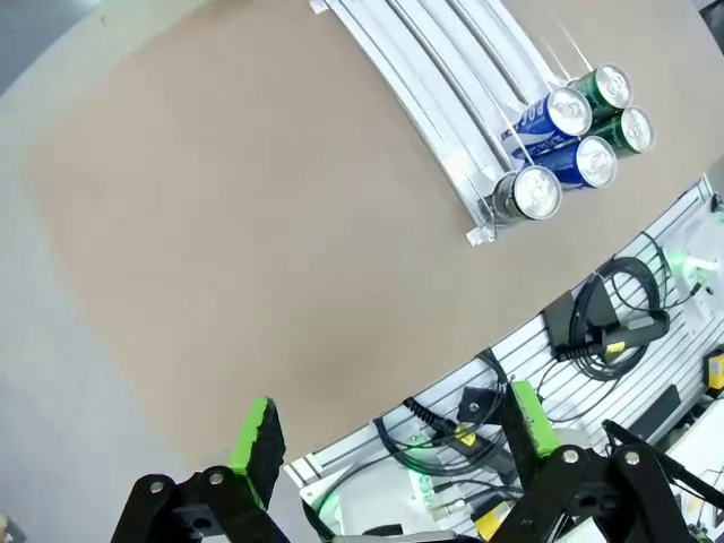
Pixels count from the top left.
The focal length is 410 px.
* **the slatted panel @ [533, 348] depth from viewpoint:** 66 centimetres.
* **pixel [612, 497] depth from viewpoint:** 8 centimetres.
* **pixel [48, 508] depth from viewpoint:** 137 centimetres.
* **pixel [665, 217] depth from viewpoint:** 66 centimetres.
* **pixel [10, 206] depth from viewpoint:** 126 centimetres.
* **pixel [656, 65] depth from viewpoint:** 48 centimetres.
